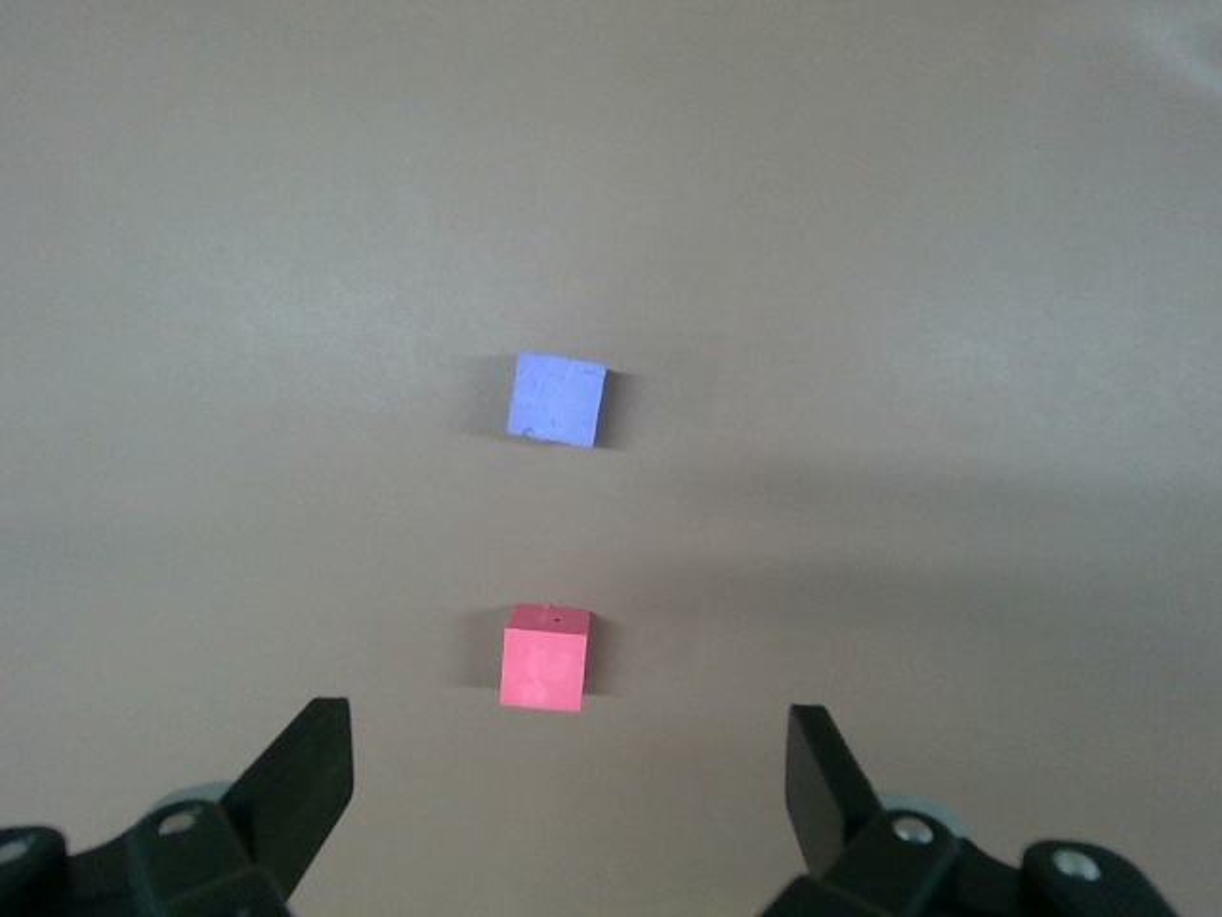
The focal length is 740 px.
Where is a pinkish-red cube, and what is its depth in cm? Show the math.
Pixel: (545, 635)
Edges: (539, 706), (549, 606)
Span in the image = √((549 - 539)² + (706 - 606)²) = 100 px
True span ≈ 7.6 cm
Depth = focal length · true span / span in the image = 740 · 7.6 / 100 = 56.2 cm
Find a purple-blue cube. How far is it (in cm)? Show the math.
Pixel: (558, 390)
Edges: (514, 391), (599, 406)
Span in the image = √((599 - 514)² + (406 - 391)²) = 86 px
True span ≈ 6.0 cm
Depth = focal length · true span / span in the image = 740 · 6.0 / 86 = 51.6 cm
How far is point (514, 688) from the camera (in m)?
0.538
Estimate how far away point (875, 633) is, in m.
0.598
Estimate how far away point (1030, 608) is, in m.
0.597
